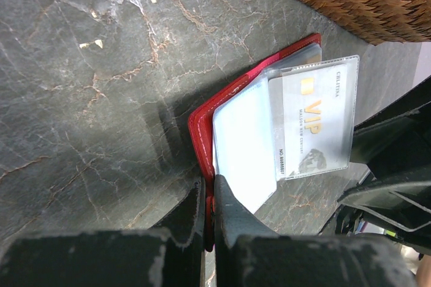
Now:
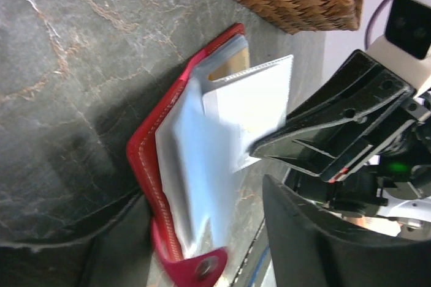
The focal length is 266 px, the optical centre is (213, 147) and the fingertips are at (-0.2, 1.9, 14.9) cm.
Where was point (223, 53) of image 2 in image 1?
[295, 58]
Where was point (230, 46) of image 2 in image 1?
[303, 53]
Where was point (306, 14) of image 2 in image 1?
[389, 23]
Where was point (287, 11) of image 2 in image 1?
[367, 20]
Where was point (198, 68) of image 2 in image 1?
[268, 69]
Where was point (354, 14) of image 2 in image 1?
out of view
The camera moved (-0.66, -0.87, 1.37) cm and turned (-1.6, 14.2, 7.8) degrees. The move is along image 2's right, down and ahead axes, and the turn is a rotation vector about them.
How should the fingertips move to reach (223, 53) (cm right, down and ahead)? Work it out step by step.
Match in image 1: (295, 58)
Lens distortion: small
With the camera's turn undone = (295, 58) rotated by (1.6, -14.2, -7.8) degrees = (215, 48)
Disparity in x = 215 − 223 = -8 px, too small to triangulate
Depth by eye ≈ 18.2 cm
Right of the camera = (x − centre x) × depth ÷ focal length = (223 − 213) × 18.2 ÷ 266 = 0.7 cm
Down from the camera = (y − centre y) × depth ÷ focal length = (53 − 147) × 18.2 ÷ 266 = -6.4 cm
From the fingertips = (right, down, depth) − fingertips = (0.7, -6.4, 18.2) − (-0.2, 1.9, 14.9) = (0.9, -8.3, 3.3) cm
Would the fingertips close on that exact spot? no
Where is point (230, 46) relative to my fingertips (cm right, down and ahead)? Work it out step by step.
Match in image 1: (303, 53)
Lens distortion: small
With the camera's turn undone = (303, 53) rotated by (1.6, -14.2, -7.8) degrees = (221, 42)
Disparity in x = 221 − 230 = -9 px, too small to triangulate
Depth by eye ≈ 18.9 cm
Right of the camera = (x − centre x) × depth ÷ focal length = (230 − 213) × 18.9 ÷ 266 = 1.2 cm
Down from the camera = (y − centre y) × depth ÷ focal length = (46 − 147) × 18.9 ÷ 266 = -7.2 cm
From the fingertips = (right, down, depth) − fingertips = (1.2, -7.2, 18.9) − (-0.2, 1.9, 14.9) = (1.4, -9.1, 4.0) cm
Would the fingertips close on that exact spot? no
